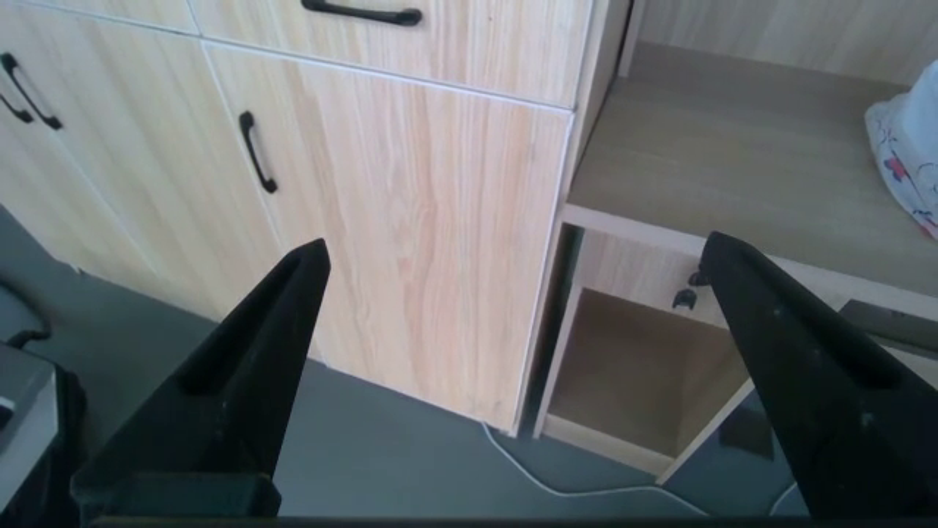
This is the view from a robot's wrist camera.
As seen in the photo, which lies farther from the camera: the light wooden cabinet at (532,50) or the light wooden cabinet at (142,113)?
light wooden cabinet at (142,113)
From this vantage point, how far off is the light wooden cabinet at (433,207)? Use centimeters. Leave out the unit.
61.2
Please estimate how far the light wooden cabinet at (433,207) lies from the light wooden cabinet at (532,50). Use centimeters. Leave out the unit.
23.8
